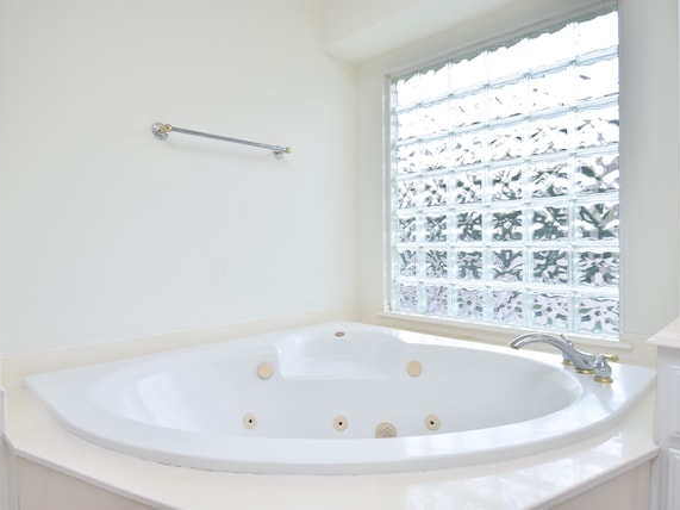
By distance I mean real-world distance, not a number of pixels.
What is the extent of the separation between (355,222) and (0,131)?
1602mm

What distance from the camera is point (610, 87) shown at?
1.62 m

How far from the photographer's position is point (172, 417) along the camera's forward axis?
145 centimetres

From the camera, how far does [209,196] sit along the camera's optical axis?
6.09 ft

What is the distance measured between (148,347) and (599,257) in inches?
68.0

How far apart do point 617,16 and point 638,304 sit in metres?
1.04

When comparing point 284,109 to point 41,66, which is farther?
point 284,109

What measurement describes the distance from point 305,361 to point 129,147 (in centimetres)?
108

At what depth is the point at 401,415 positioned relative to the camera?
1.73m

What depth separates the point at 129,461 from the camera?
2.84 feet

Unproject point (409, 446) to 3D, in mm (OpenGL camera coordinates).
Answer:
(132, -366, -854)

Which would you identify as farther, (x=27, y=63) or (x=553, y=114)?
(x=553, y=114)

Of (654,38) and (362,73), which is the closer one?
(654,38)

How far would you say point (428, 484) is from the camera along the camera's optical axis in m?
0.76

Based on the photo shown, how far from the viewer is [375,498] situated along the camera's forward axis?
2.36 feet

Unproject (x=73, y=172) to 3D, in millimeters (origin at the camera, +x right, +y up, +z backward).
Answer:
(-896, 278, -1507)

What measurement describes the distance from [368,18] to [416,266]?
119 centimetres

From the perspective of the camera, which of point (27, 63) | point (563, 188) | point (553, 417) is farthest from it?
point (563, 188)

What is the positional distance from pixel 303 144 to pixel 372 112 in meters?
0.47

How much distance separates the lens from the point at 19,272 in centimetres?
141

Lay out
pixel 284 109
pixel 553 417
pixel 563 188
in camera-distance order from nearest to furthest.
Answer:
pixel 553 417 < pixel 563 188 < pixel 284 109

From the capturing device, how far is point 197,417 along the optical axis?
1.52 m

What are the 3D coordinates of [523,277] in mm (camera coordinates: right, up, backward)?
(766, -92, -1861)
